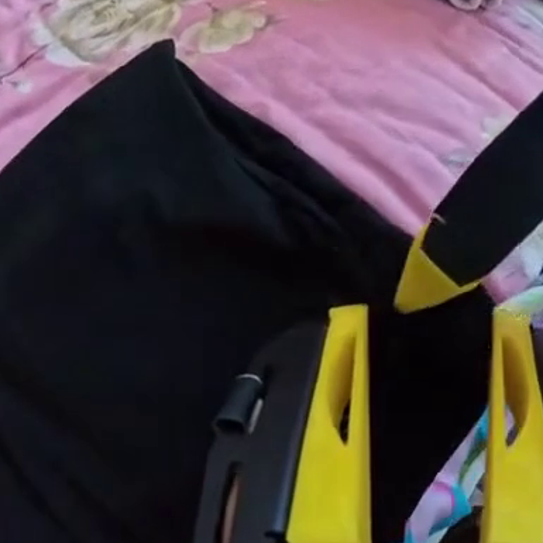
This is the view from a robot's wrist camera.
Along the viewing direction, how far away is point <303, 437>, in centimeters?
=> 8.0
Which is closer to the camera if you compare point <301, 282> and point <332, 468>?
=> point <332, 468>
Check if point <380, 27> is closer to camera than point <507, 461>.
=> Nope.
How far from the camera would you say point <357, 223> is, in centimeters?
=> 23.8
Estimate how far from the lens point <199, 233> is. (in centimeters)
=> 24.0
Please compute the straight-line distance between point <357, 223> and point <199, 233>. (in centimeters)
=> 9.4
